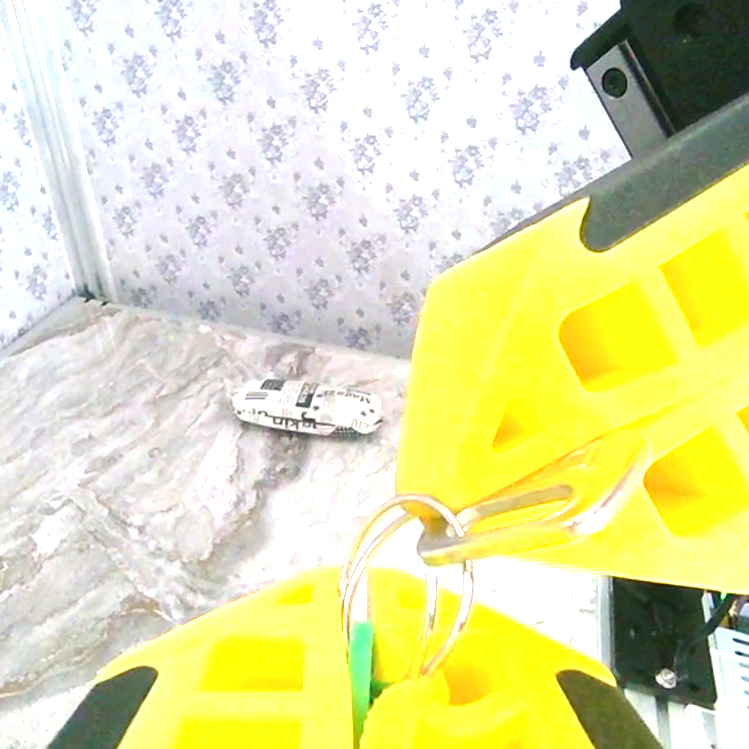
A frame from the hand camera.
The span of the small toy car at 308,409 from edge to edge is 5 cm.
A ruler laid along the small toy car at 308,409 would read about 16 cm.
